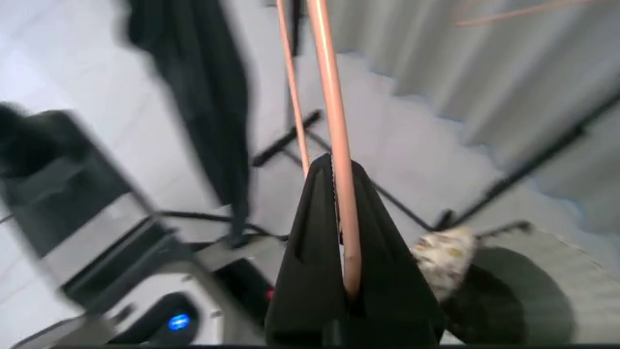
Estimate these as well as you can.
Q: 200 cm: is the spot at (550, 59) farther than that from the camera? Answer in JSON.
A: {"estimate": false}
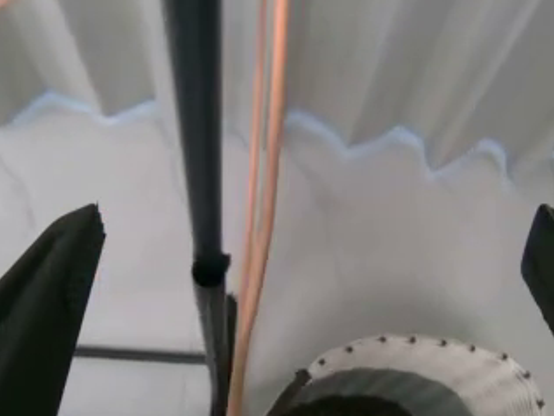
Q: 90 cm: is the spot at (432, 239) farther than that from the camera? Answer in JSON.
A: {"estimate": true}
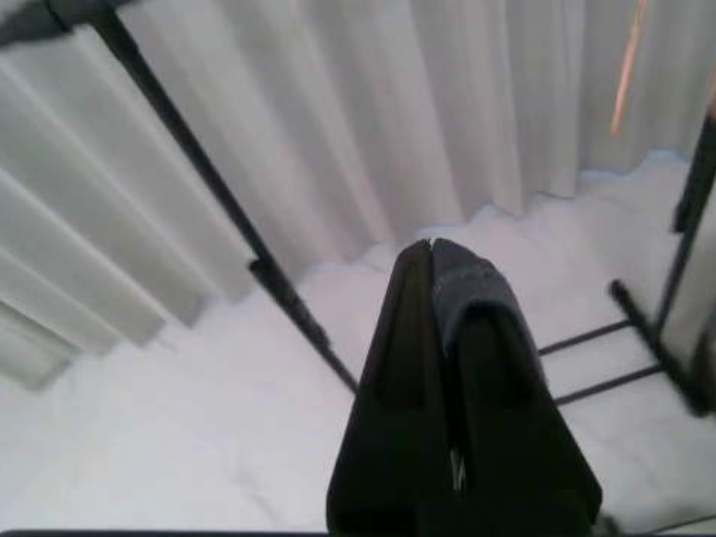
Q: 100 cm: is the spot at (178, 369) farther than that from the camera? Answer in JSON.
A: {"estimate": true}
